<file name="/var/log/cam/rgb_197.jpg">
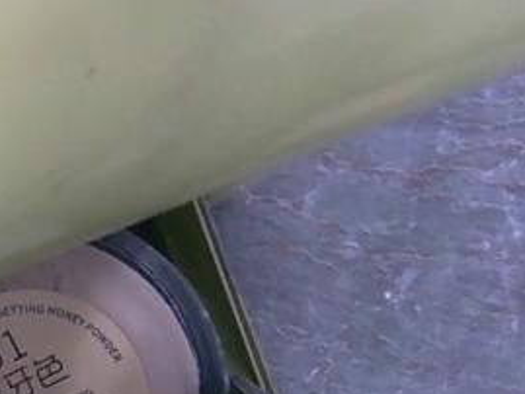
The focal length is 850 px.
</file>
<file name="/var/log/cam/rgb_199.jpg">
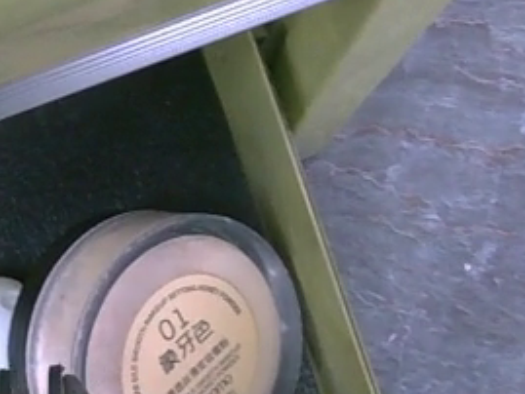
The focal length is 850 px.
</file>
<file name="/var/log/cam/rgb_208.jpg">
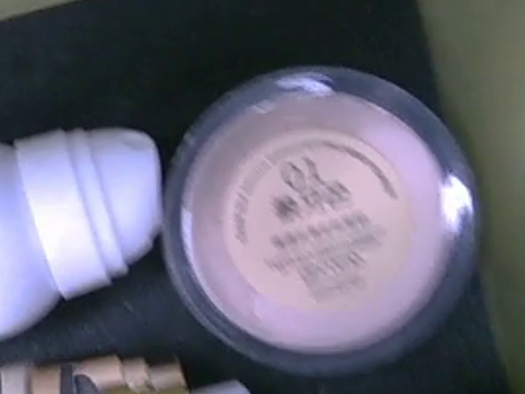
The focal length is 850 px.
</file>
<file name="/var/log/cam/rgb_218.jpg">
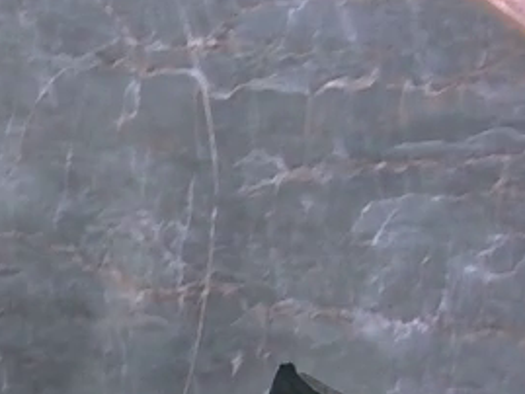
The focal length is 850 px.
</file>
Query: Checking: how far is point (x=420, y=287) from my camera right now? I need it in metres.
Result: 0.235
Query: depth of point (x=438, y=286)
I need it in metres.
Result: 0.237
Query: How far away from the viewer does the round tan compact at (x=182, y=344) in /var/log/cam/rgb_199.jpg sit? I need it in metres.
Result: 0.155
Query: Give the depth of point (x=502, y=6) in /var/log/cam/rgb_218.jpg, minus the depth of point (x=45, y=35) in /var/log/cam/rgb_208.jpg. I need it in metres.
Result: 0.031
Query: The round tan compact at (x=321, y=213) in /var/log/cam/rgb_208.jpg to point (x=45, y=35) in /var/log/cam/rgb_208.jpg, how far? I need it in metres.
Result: 0.081
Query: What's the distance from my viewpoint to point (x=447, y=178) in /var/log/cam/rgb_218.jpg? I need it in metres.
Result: 0.237
